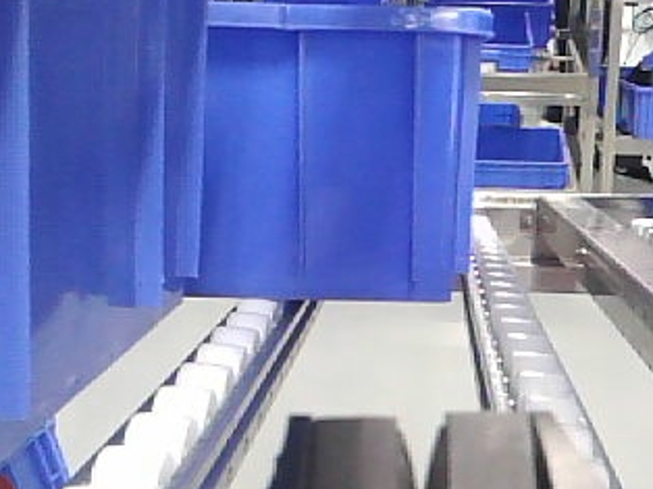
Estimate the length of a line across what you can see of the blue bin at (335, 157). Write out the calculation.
Real span ≈ 16.6 cm
Edges: (322, 295), (351, 8)
Span in the image = √((351 − 322)² + (295 − 8)²) = 288 px
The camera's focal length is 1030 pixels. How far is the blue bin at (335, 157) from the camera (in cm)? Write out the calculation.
Depth = focal length × real span / span in the image = 1030 × 16.6 / 288 = 59.4 cm
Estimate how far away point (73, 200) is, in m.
0.35
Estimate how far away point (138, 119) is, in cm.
40.9
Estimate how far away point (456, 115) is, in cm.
58.6
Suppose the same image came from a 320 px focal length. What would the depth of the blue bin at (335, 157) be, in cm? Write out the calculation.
Depth = focal length × real span / span in the image = 320 × 16.6 / 288 = 18.4 cm
